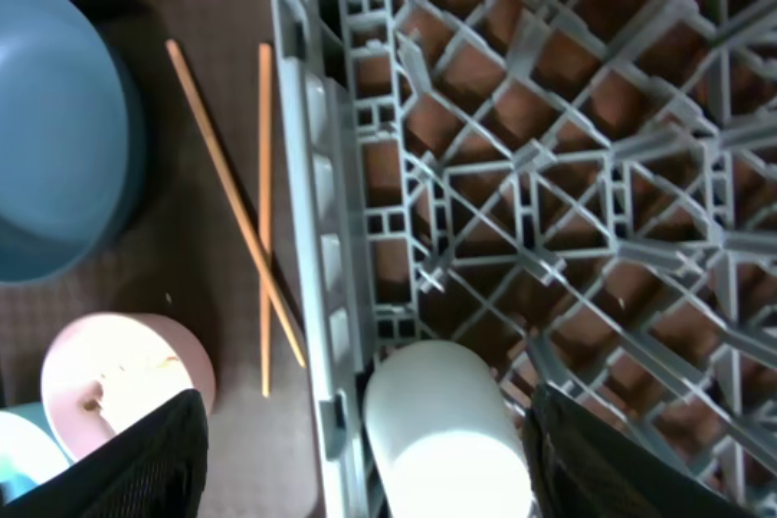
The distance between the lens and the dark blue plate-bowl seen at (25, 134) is 35.6 centimetres.
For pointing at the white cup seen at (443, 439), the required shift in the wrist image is down.
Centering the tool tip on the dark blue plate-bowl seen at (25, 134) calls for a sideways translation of 25.8 centimetres to the left.
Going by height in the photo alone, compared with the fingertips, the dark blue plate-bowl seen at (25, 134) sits higher.
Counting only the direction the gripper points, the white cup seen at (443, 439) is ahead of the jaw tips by 6.5 centimetres.
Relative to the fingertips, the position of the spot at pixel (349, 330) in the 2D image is higher.
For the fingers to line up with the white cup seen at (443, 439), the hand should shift 3.3 centimetres to the right.
